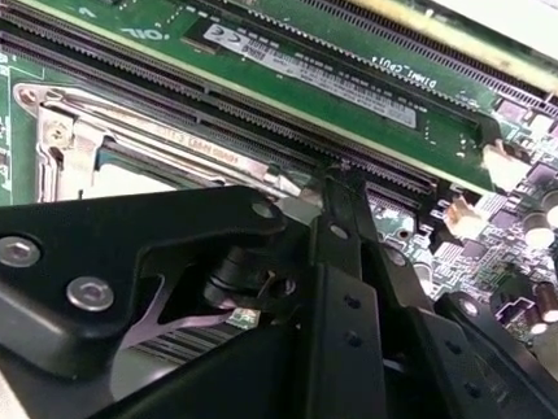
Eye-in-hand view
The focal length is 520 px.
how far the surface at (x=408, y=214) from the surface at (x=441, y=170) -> Approximately 4.8 centimeters
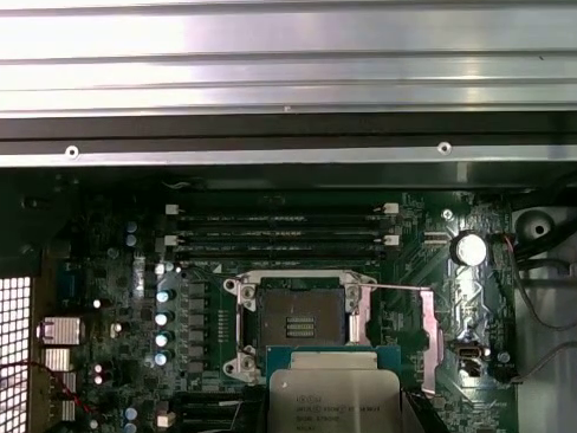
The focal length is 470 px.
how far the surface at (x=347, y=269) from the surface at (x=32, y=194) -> Approximately 19.1 centimeters
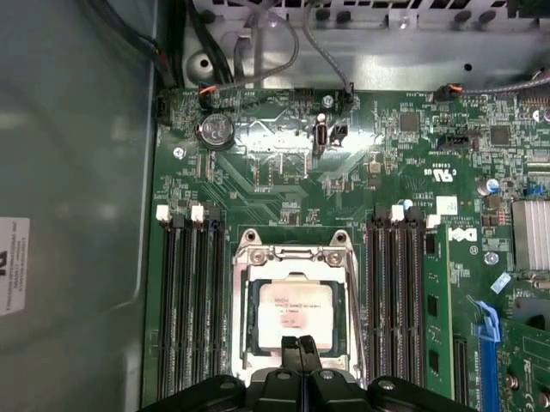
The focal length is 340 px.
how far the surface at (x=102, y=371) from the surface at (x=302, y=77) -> Approximately 21.2 centimeters
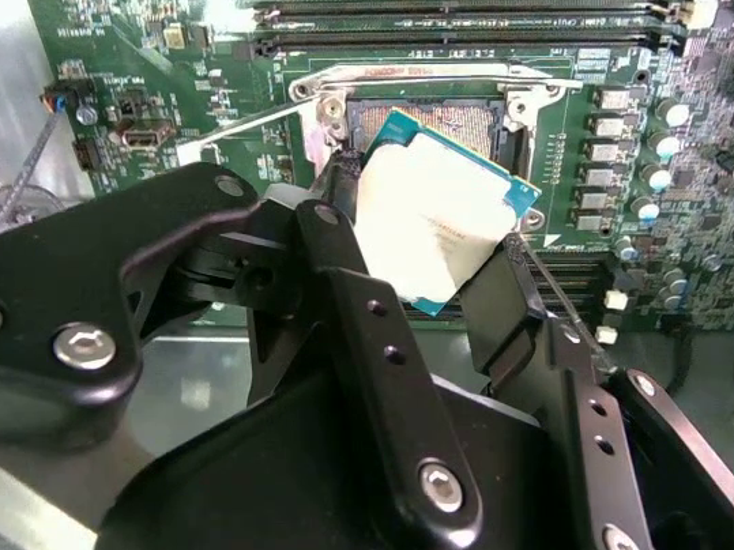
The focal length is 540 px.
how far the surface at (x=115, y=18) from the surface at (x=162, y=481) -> Approximately 18.9 centimeters
